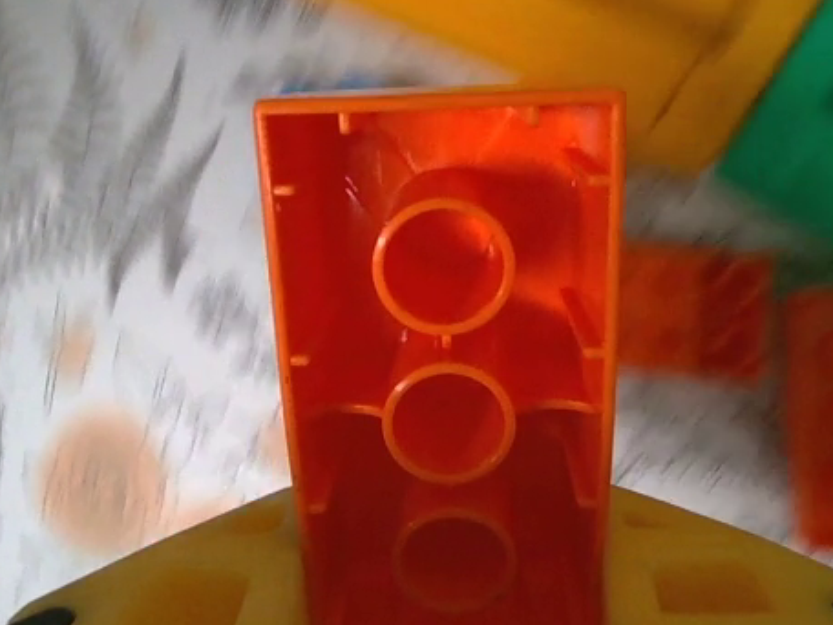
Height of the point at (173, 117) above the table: 0 inches
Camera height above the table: 8 inches
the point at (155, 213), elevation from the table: 0 inches
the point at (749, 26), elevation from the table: 2 inches
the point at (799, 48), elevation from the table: 2 inches
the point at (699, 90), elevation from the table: 2 inches
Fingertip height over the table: 4 inches
